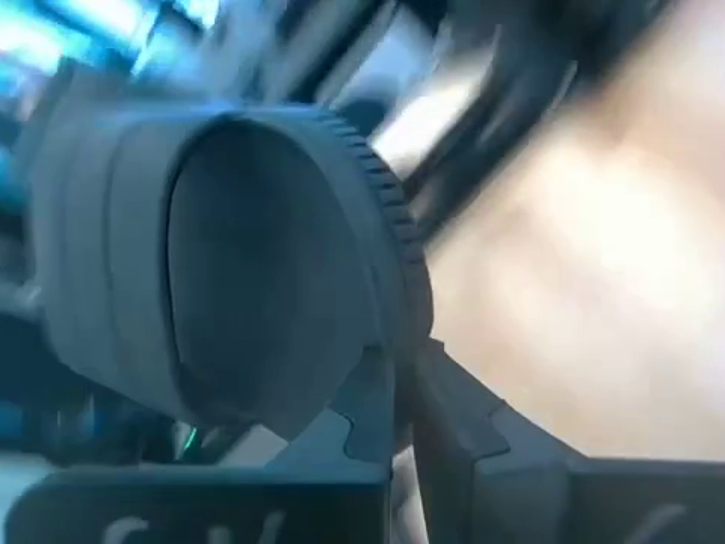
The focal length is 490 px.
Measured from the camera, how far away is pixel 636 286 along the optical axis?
0.302 meters

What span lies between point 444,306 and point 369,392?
0.330 m

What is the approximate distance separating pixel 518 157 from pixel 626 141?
0.082 m

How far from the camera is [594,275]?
323 mm

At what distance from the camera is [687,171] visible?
0.304 m

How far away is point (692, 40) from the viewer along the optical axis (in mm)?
328

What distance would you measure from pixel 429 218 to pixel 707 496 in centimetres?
41.2

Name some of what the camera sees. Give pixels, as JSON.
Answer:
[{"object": "black slide", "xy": [231, 272]}]

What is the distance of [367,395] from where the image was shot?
0.078 metres

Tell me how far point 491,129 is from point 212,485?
1.378 feet

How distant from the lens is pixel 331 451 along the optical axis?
2.39 inches

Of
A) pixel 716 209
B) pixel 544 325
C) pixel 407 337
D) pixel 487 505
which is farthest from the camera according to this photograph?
pixel 544 325

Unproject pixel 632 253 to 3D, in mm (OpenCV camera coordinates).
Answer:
(170, -12, 311)

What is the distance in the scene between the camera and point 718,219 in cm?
28.3

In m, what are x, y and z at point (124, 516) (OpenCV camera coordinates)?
(-0.017, 0.018, 0.035)

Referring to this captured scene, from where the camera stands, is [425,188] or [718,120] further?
[425,188]

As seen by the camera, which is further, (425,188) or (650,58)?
(425,188)

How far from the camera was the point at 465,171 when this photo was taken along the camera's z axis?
16.75 inches
